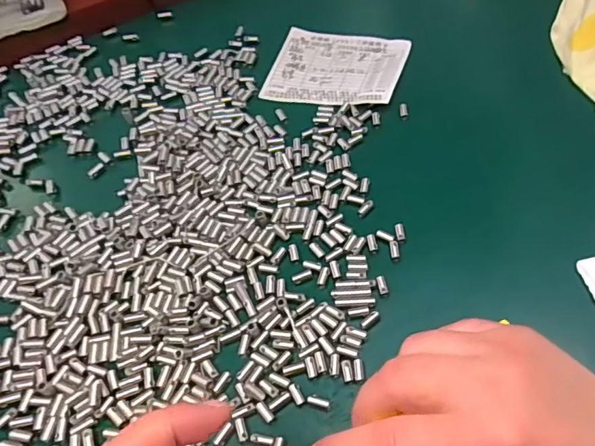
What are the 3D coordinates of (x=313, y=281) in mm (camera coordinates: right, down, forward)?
(11, 37, 326)

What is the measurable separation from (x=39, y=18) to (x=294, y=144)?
26.0cm

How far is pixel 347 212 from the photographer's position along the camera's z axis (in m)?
0.352

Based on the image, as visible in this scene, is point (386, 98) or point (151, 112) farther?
point (151, 112)

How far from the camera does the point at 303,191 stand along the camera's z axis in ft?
1.210

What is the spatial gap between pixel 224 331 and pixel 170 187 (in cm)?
11.9

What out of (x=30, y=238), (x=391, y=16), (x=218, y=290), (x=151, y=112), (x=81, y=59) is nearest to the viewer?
(x=218, y=290)

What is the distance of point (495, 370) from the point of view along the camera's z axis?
188mm

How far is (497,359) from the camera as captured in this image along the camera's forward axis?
0.193m

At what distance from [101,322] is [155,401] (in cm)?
6.5

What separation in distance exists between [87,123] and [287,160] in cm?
16.7

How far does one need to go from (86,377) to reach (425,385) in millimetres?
207

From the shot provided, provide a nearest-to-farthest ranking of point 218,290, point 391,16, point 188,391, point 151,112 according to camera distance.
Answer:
point 188,391 < point 218,290 < point 151,112 < point 391,16

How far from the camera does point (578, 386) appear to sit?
0.194 meters

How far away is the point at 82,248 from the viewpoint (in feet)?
1.223

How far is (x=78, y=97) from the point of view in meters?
0.465

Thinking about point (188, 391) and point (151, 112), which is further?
point (151, 112)

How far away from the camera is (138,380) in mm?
309

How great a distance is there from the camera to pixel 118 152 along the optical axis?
422 mm

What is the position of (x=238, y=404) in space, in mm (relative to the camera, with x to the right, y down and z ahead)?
(-31, 98, 289)

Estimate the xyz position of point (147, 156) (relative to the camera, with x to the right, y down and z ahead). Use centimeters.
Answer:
(-10.5, -4.8, 40.7)

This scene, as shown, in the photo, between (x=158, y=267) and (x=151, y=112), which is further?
(x=151, y=112)

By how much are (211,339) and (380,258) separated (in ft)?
0.368
